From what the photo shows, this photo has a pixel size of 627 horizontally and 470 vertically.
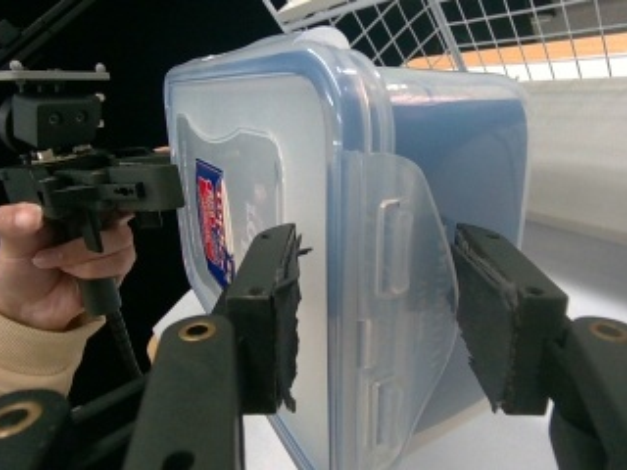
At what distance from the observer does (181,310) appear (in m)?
0.55

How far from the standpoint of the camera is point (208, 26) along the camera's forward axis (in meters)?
1.09

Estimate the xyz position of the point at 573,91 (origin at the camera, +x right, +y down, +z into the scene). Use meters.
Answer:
(0.227, -0.126, 0.356)

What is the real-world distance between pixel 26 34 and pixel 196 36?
35.9cm

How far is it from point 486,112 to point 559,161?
26.3 cm

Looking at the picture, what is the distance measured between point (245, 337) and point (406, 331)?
0.04m

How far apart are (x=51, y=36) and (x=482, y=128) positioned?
1142 mm

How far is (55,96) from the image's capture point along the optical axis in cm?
27.0

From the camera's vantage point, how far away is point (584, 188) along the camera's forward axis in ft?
0.95

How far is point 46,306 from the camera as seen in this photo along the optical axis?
32.3 centimetres

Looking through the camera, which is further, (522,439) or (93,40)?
(93,40)

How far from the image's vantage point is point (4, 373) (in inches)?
12.97

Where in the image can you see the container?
(259, 126)

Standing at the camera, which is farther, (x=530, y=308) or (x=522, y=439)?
(x=522, y=439)

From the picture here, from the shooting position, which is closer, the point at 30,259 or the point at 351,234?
the point at 351,234

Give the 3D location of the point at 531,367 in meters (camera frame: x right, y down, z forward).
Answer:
(0.038, 0.023, 0.072)

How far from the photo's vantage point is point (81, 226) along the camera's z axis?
0.26 m

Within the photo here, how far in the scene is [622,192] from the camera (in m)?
0.27
